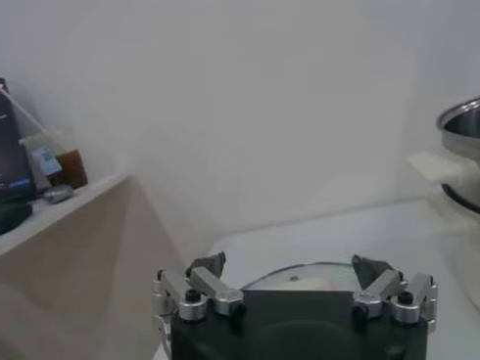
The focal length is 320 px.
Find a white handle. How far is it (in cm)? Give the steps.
Position in the image: (449, 169)
Edge pixels: (413, 166), (479, 173)
Size in pixels = sqrt((479 - 413)^2 + (173 - 166)^2) = 66 px
True size ≈ 6.4 cm
Distance = focal length * true size / size in pixels = 320 * 6.4 / 66 = 31.0 cm
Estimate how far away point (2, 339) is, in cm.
100.5
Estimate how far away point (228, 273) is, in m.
0.604
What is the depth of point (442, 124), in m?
0.376
